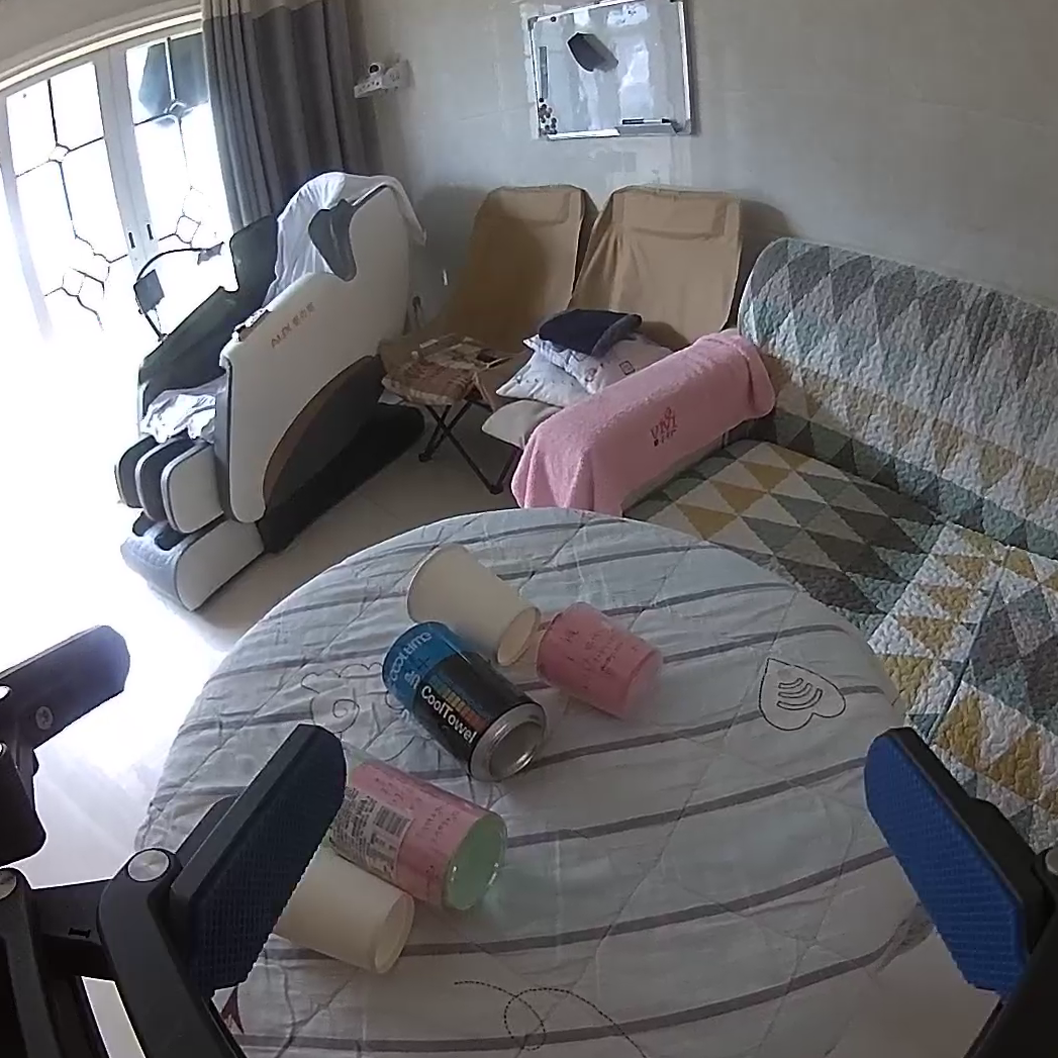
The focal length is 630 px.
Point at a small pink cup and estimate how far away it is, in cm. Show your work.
Pixel: (592, 660)
Opposite edges: (546, 629), (645, 691)
Size in the image = sqrt((645 - 546)^2 + (691 - 629)^2) = 117 px
Physical size ≈ 7.9 cm
Distance = focal length * physical size / size in the image = 630 * 7.9 / 117 = 42.5 cm
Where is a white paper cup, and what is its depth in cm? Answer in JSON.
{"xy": [346, 916], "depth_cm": 27.1}
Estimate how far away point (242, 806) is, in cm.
7.9
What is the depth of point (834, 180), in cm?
119.7
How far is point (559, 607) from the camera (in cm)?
52.0
